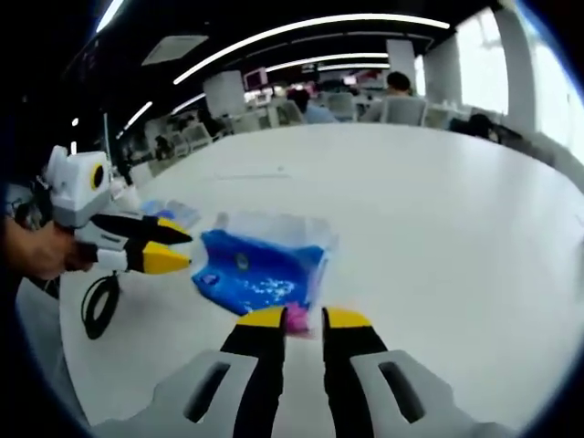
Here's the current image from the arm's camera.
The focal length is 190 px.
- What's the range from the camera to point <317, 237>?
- Close to 15.7 cm.
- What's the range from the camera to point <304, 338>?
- Close to 12.8 cm.
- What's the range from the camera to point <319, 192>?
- Close to 29.8 cm.
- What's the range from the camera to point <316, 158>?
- Close to 42.8 cm.
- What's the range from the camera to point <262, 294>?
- Close to 15.5 cm.
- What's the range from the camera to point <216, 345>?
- Close to 12.7 cm.
